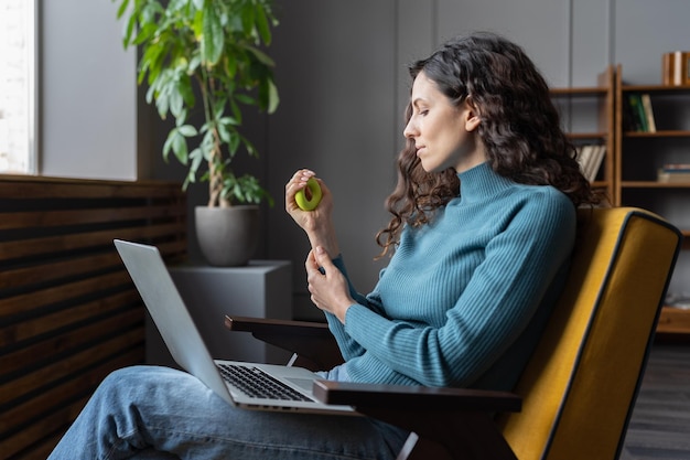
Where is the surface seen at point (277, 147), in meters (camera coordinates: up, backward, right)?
(0.55, -5.62, -0.45)

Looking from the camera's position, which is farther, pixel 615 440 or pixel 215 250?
pixel 215 250

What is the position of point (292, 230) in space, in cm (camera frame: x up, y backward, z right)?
(0, -565, -35)

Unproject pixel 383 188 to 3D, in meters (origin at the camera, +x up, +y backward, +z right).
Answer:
(0.28, -5.51, 0.25)

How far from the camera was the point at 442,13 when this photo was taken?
5.42 m

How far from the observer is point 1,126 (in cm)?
313

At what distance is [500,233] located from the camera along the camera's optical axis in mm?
1360

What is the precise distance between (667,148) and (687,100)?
0.31m

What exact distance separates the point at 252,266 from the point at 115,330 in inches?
28.6

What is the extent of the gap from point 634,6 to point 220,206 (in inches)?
120

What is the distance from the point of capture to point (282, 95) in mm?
5605

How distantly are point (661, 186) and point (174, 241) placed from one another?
9.58 ft

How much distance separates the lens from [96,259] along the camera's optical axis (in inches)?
122

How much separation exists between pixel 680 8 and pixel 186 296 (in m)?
3.57

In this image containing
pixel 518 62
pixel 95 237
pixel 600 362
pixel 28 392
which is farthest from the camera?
pixel 95 237

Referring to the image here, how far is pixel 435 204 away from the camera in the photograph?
171cm

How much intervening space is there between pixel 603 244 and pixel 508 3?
14.3 feet

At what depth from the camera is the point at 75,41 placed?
3.51 m

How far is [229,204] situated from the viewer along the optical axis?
372 centimetres

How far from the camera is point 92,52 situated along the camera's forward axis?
11.6ft

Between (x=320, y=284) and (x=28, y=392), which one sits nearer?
(x=320, y=284)

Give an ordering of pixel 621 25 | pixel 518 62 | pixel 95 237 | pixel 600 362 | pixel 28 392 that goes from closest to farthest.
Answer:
1. pixel 600 362
2. pixel 518 62
3. pixel 28 392
4. pixel 95 237
5. pixel 621 25

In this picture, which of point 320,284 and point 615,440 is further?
point 320,284
